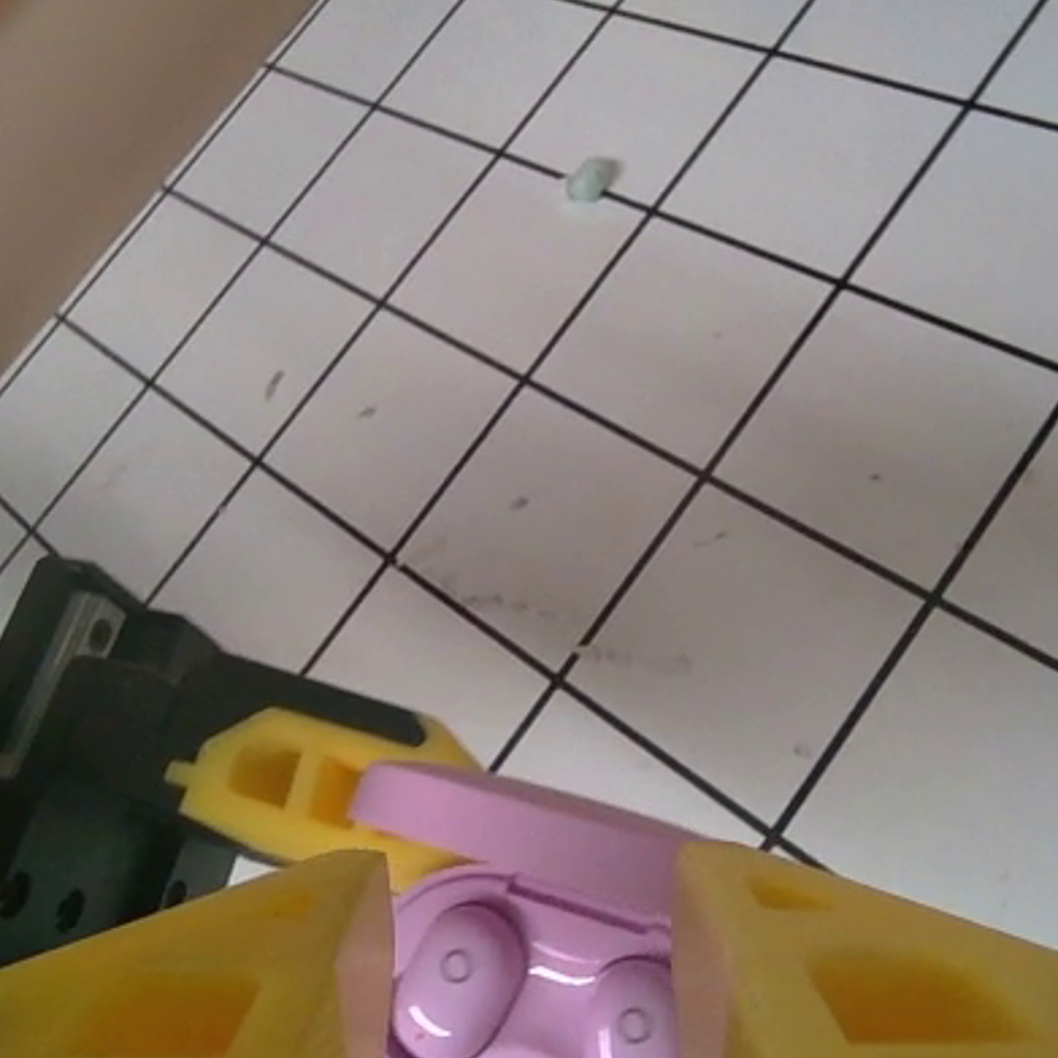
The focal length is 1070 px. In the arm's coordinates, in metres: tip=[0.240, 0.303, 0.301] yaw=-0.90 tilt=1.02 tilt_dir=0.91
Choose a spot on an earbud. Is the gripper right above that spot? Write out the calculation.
Earbud: pixel (458, 989)
Where the gripper would land: (625, 939)
Error right in the image ≈ -0.030 m
Error up in the image ≈ -0.001 m
Image right, in the arm's axes = (cos(yaw), sin(yaw)) = (cos(-0.90), sin(-0.90)) = (0.622, -0.783)
Image up, in the arm's axes = (-sin(yaw), cos(yaw)) = (0.783, 0.622)
Move = error right × image right + error up × image up = -0.030 × (0.622, -0.783) + (-0.001) × (0.783, 0.622) = (-0.019, 0.023) m
New position = tip + move = (0.240, 0.303) + (-0.019, 0.023) = (0.221, 0.326) m
Distance to move = √((-0.019)² + 0.023²) = 0.030 m
Lined up (within 0.02 m)? 0.030 ≥ 0.02, so no
